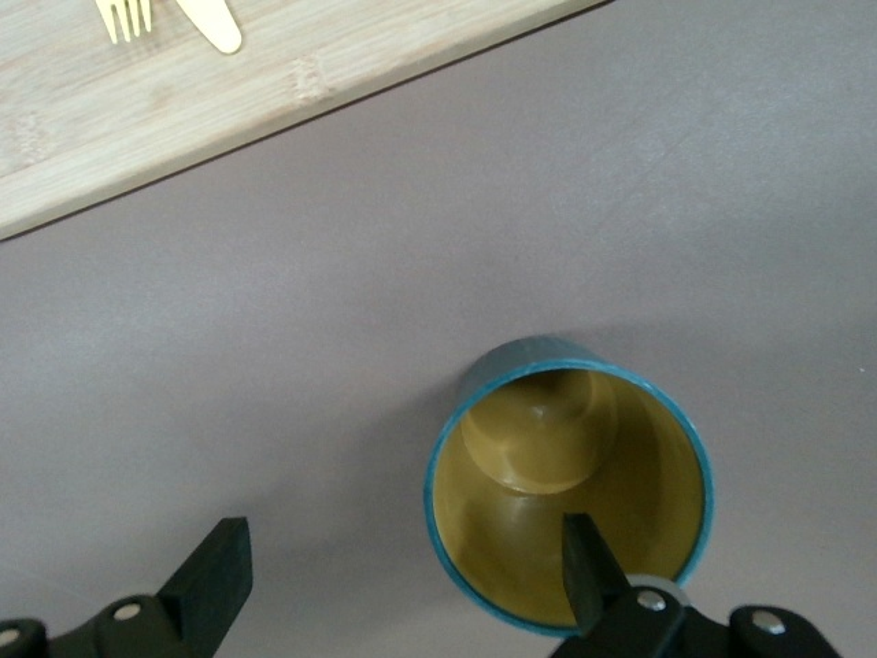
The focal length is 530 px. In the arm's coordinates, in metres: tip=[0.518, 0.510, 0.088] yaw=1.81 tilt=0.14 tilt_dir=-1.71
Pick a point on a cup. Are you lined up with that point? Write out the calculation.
Cup: at (569, 501)
Going straight down, the gripper lands at: (440, 448)
Gap right in the image ≈ 0.057 m
Gap up in the image ≈ -0.019 m
Image right, in the arm's axes = (cos(yaw), sin(yaw)) = (cos(1.81), sin(1.81)) = (-0.237, 0.972)
Image up, in the arm's axes = (-sin(yaw), cos(yaw)) = (-0.972, -0.237)
Move = gap right × image right + gap up × image up = 0.057 × (-0.237, 0.972) + (-0.019) × (-0.972, -0.237) = (0.005, 0.060) m
Goal = tip + move = (0.518, 0.510) + (0.005, 0.060) = (0.523, 0.570) m
Length of the move = √(0.005² + 0.060²) = 0.060 m
Lined up (within 0.02 m)? 0.060 ≥ 0.02, so no
